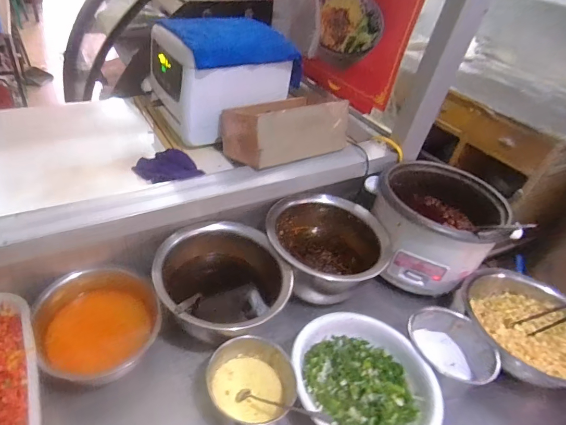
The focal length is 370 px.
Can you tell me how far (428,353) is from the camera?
87.0cm

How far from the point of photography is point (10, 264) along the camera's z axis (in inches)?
24.18

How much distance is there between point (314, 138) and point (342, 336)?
432 millimetres

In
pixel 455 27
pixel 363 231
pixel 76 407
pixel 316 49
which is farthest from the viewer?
pixel 316 49

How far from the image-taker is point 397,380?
75.0cm

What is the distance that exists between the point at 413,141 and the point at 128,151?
0.705 m

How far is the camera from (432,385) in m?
0.705

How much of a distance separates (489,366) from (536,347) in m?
0.158

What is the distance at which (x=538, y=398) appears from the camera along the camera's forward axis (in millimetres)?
846

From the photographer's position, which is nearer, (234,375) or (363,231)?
(234,375)

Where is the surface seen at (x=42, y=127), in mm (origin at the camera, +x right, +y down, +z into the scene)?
(-625, -221, 876)

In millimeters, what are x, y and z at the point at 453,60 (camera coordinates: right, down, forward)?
(341, -314, 839)

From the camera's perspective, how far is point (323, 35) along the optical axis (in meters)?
1.146

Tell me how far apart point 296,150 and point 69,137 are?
0.572 m

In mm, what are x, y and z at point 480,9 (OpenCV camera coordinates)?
(361, -383, 774)

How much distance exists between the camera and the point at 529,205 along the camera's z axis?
6.414ft

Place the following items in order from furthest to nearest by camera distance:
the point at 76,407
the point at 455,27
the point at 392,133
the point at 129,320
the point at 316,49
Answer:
the point at 316,49 > the point at 392,133 > the point at 455,27 > the point at 129,320 > the point at 76,407

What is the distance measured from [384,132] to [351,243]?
1.066ft

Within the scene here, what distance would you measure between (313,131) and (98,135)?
0.544 metres

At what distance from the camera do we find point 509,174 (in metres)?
1.970

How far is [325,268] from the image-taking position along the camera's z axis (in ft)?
2.976

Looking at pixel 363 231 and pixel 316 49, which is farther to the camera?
pixel 316 49

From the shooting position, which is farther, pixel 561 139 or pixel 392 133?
pixel 561 139
